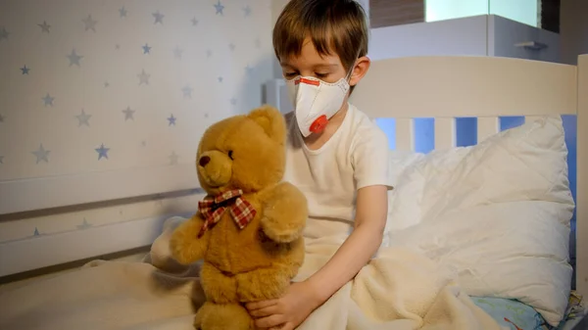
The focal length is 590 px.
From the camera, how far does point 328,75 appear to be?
1112 millimetres

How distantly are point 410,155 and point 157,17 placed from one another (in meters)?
0.76

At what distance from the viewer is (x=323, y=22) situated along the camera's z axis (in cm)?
109

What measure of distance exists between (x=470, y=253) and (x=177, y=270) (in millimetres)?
609

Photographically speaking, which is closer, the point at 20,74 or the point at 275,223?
the point at 275,223

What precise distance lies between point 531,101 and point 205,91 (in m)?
0.88

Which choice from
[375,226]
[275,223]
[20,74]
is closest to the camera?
[275,223]

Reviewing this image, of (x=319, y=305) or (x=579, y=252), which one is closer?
(x=319, y=305)

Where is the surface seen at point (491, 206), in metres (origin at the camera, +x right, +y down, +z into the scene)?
(0.44, 0.09, 1.30)

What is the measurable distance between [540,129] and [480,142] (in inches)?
5.8

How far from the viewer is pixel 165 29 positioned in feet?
5.13

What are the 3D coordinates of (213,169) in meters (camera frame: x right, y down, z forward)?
(-0.12, 0.01, 0.86)

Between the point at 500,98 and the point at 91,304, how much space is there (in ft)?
3.46

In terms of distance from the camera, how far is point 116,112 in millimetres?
1452

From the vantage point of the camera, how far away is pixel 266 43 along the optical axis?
1.91 m

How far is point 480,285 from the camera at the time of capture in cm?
117

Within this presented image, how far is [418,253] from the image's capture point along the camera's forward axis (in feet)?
3.78

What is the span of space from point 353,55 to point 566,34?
154 centimetres

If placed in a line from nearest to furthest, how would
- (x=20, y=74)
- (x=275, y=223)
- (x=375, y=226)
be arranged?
(x=275, y=223) < (x=375, y=226) < (x=20, y=74)

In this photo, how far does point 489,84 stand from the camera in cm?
148

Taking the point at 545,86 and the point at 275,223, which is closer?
the point at 275,223

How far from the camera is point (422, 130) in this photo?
231cm

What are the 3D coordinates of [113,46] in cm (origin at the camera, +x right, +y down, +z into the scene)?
(-44, -29, 144)
